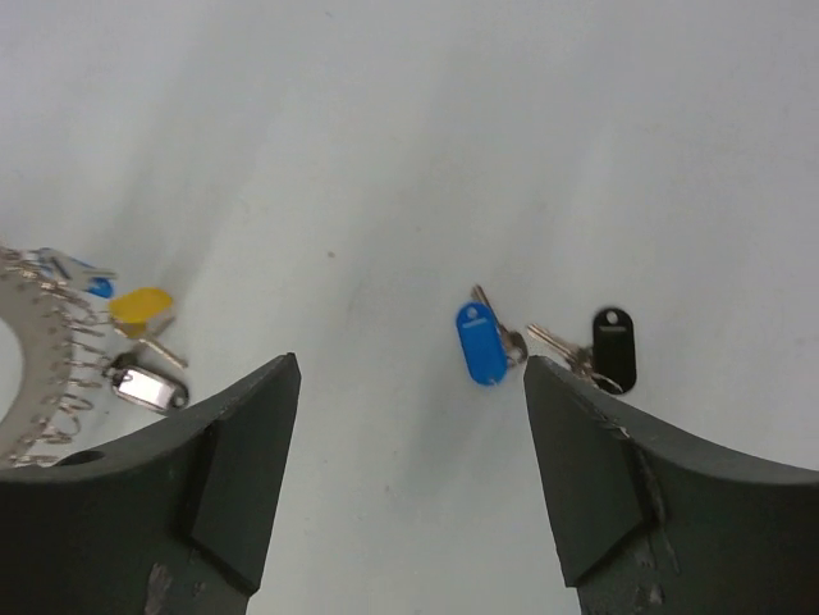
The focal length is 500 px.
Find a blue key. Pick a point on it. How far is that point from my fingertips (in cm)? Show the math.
Where the fingertips would meet: pixel (411, 367), depth ≈ 14.9 cm
Blue key: pixel (479, 333), depth ≈ 28.4 cm
Ahead = object depth - fingertip depth = 28.4 - 14.9 = 13.5 cm
Right of the fingertips ≈ 3.7 cm
Down from the fingertips ≈ -0.4 cm
Straight-line distance = √(ahead² + right² + down²) = √(13.5² + 3.7² + (-0.4)²) = 14.0 cm
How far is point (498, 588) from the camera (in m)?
0.259
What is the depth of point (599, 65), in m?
0.312
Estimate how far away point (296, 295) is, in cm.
31.3
